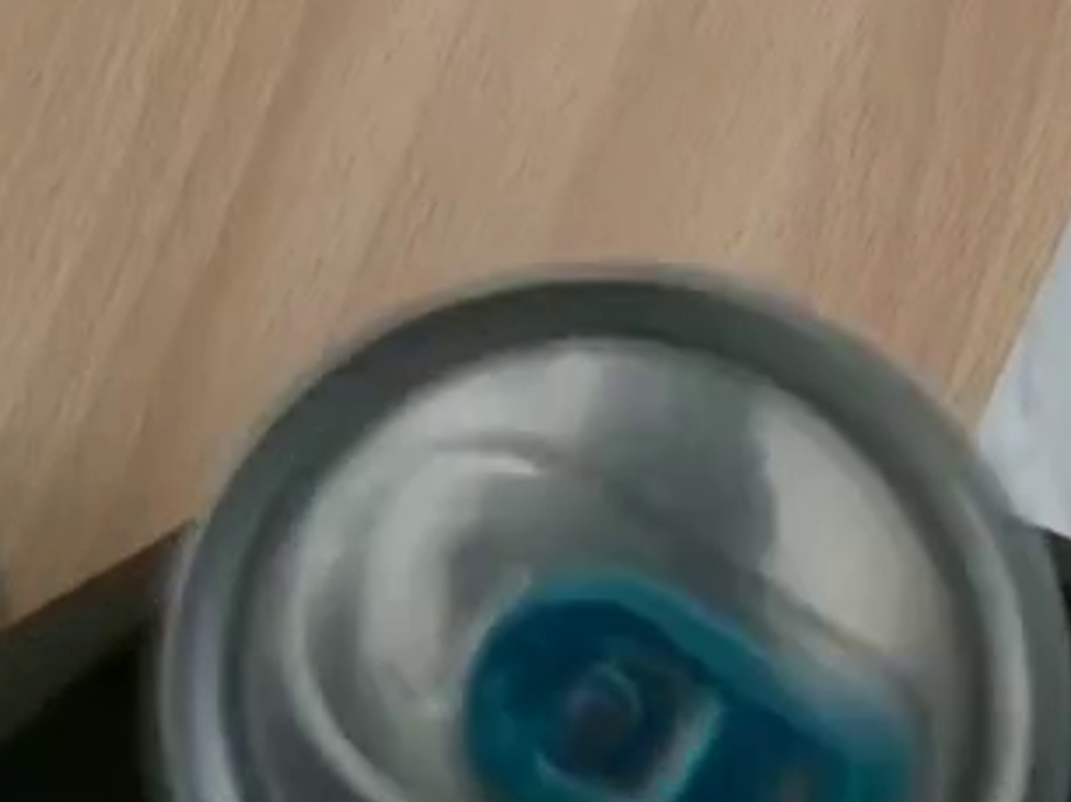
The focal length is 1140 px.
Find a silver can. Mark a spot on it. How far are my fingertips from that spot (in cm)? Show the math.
Where the fingertips would meet: at (598, 576), depth ≈ 10.9 cm
Silver can: at (617, 656), depth ≈ 7.4 cm
Forward = object depth - fingertip depth = 7.4 - 10.9 = -3.5 cm
Right of the fingertips ≈ -0.2 cm
Down from the fingertips ≈ -0.1 cm
Distance = sqrt(forward^2 + right^2 + down^2) = sqrt((-3.5)^2 + (-0.2)^2 + (-0.1)^2) = 3.5 cm
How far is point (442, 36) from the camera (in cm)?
19.8
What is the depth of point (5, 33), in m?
0.203
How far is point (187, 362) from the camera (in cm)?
20.4
